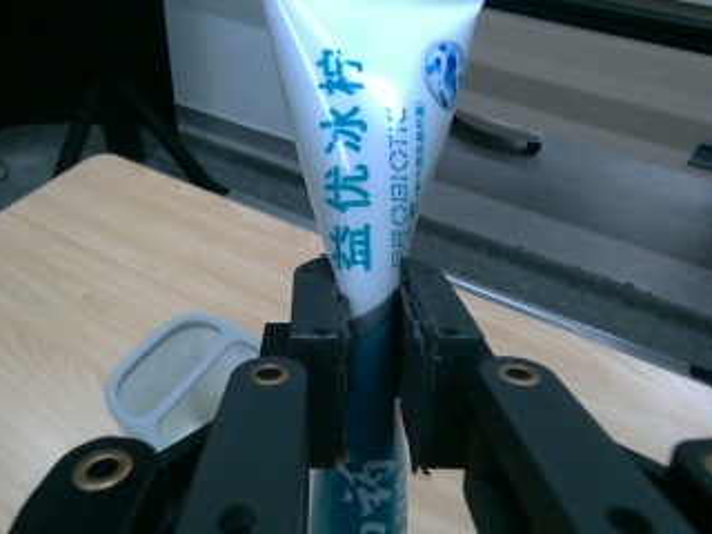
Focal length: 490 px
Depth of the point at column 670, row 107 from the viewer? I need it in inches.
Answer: about 46in
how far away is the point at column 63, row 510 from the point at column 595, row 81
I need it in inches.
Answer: about 54in
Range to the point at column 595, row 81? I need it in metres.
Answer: about 1.19m
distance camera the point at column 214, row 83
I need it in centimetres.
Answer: about 160cm
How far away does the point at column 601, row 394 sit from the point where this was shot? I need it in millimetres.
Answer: about 410mm
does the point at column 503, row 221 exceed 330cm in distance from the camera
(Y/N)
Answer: N
